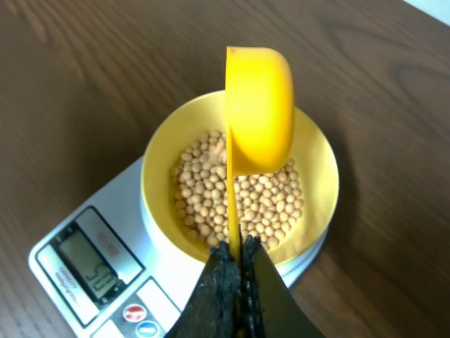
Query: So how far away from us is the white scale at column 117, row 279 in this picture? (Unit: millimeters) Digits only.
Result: 225
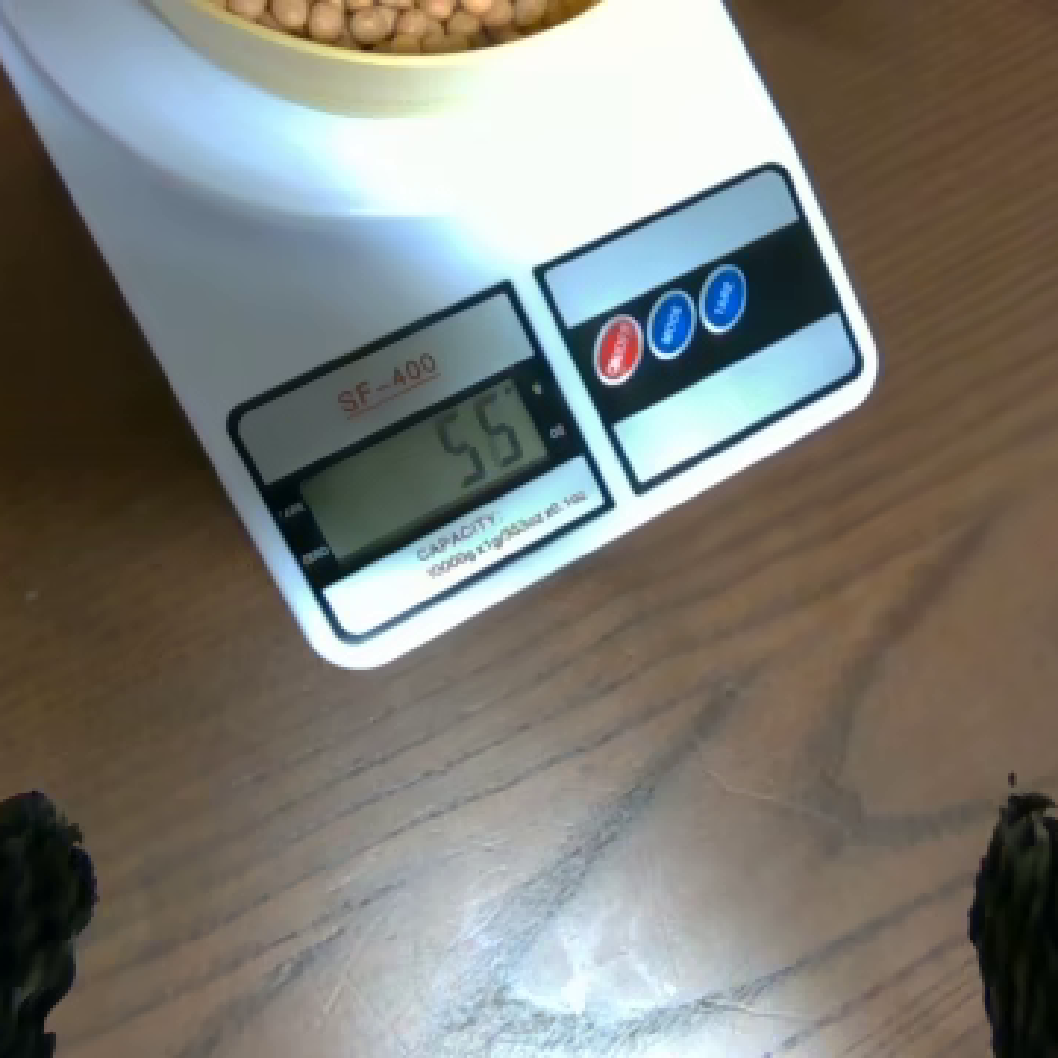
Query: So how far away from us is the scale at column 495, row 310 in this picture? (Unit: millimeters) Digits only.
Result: 207
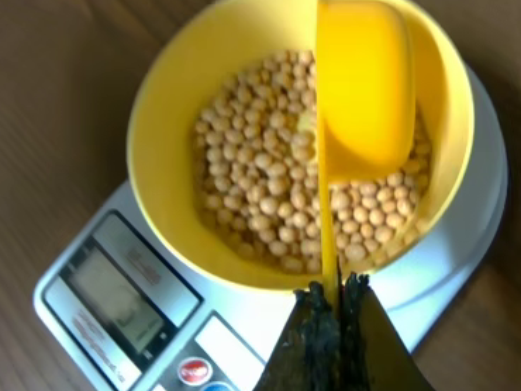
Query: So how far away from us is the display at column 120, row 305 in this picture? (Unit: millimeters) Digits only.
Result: 206
